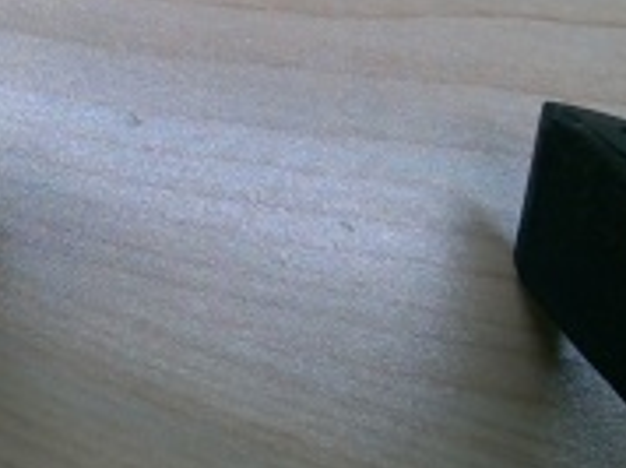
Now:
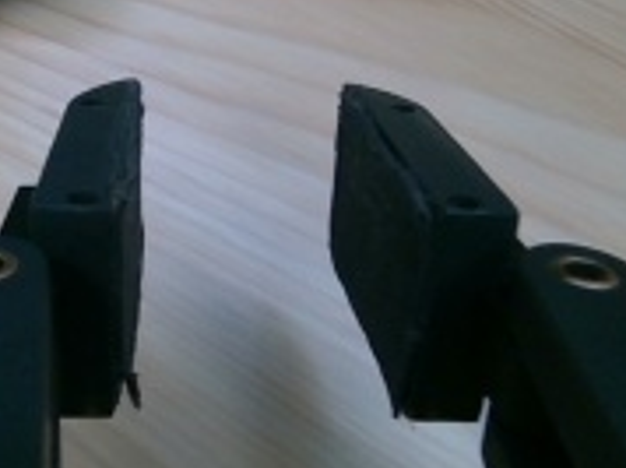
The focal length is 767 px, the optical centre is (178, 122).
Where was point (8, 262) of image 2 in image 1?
on the gripper
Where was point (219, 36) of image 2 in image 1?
out of view
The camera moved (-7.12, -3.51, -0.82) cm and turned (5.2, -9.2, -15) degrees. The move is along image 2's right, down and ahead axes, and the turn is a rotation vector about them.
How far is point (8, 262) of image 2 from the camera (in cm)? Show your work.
Same point in image 1: it moves with the camera, so can't triangulate
Estimated depth ≈ 7.0 cm
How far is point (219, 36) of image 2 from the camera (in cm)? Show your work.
Same point in image 1: out of view, so can't triangulate
Estimated depth ≈ 16.0 cm
